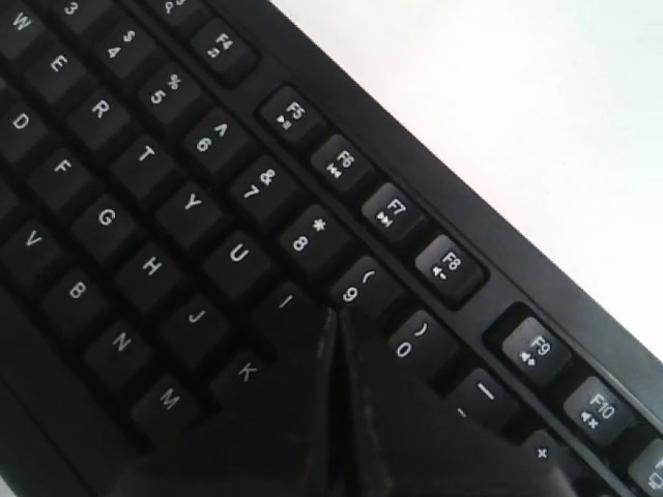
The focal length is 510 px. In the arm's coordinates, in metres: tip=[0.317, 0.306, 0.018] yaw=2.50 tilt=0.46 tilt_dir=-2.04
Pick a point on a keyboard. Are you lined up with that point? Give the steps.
Keyboard: at (205, 186)
Going straight down, the gripper lands at: (338, 366)
Error right in the picture ≈ -0.037 m
Error up in the picture ≈ 0.046 m
Picture right, in the arm's axes = (cos(yaw), sin(yaw)) = (cos(2.50), sin(2.50)) = (-0.801, 0.598)
Picture up, in the arm's axes = (-sin(yaw), cos(yaw)) = (-0.598, -0.801)
Move = error right × picture right + error up × picture up = -0.037 × (-0.801, 0.598) + 0.046 × (-0.598, -0.801) = (0.002, -0.059) m
New position = tip + move = (0.317, 0.306) + (0.002, -0.059) = (0.319, 0.247) m
Distance to move = √(0.002² + (-0.059)²) = 0.059 m
Lined up (within 0.02 m)? 0.059 ≥ 0.02, so no
